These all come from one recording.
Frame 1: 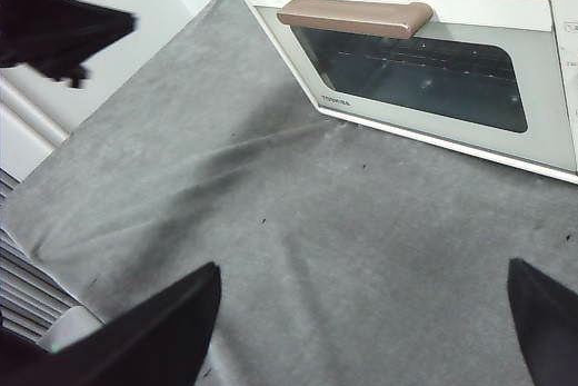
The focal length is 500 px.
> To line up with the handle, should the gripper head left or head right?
right
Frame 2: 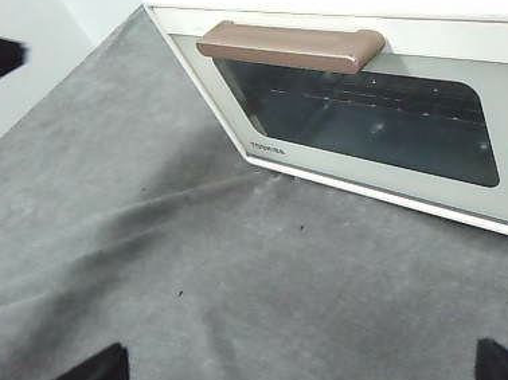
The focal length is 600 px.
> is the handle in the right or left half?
right
